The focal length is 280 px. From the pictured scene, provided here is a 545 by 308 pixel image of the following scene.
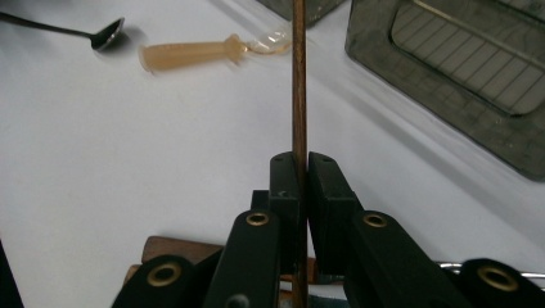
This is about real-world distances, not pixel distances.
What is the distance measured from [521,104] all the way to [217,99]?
0.177 meters

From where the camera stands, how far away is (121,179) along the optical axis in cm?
19.0

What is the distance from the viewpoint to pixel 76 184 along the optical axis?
193 millimetres

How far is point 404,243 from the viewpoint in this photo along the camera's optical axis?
0.200 ft

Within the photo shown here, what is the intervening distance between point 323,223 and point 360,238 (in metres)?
0.013

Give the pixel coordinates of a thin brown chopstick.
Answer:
[298,77]

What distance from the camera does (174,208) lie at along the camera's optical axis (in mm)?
176

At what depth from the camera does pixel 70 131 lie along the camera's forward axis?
8.49 inches

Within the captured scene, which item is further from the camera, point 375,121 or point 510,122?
point 375,121

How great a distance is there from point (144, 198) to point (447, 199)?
0.184 meters

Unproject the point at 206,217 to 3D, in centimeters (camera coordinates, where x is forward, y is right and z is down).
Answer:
(17.0, -4.0, 3.9)

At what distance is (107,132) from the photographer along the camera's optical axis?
210 millimetres

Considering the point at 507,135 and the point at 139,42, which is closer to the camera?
the point at 507,135

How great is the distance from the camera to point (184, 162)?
0.621ft

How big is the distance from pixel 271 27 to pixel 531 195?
0.210 m

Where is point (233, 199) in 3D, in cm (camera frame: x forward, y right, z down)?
(17.3, -2.4, 2.8)

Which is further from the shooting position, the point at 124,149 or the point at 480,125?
the point at 124,149

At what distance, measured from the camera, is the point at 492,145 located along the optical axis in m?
0.159
